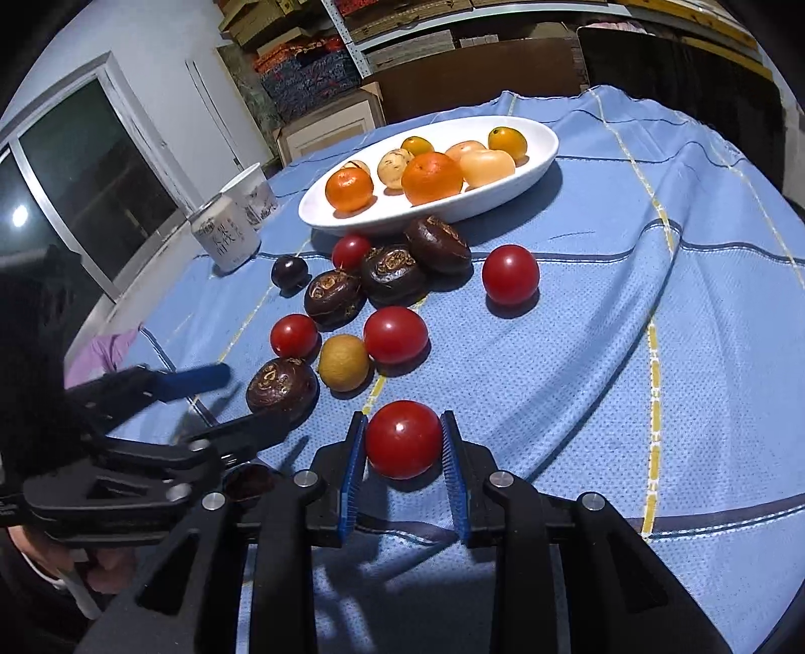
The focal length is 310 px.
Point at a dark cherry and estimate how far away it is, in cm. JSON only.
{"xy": [289, 273], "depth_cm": 22.6}
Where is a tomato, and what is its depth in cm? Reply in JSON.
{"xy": [403, 434], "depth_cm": 10.3}
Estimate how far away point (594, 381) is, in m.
0.106
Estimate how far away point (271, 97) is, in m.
1.195
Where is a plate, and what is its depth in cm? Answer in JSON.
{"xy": [390, 214], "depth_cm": 18.3}
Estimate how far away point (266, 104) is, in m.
1.213
